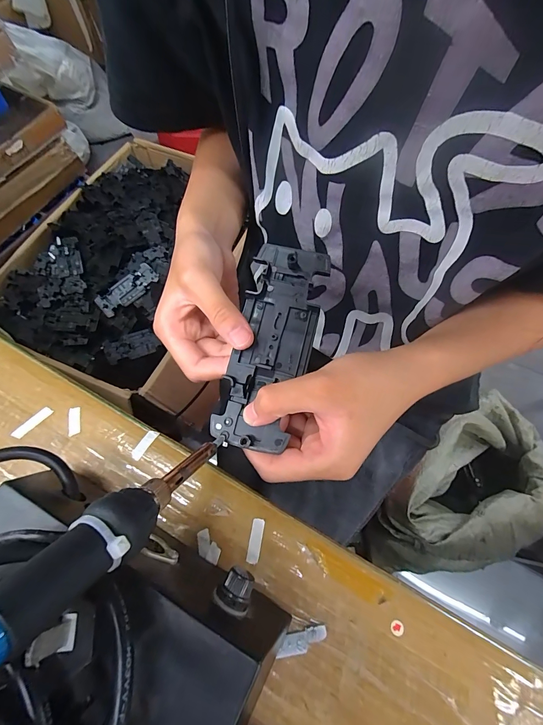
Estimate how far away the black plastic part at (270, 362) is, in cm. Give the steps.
Endpoints: (295, 249), (244, 449)
True size ~ 12.7 cm
Size in the image = sqrt((295 - 244)**2 + (449 - 249)**2) = 206 px
Focal length ~ 330 px
Distance from the camera = focal length * true size / size in the image = 330 * 12.7 / 206 = 20.3 cm
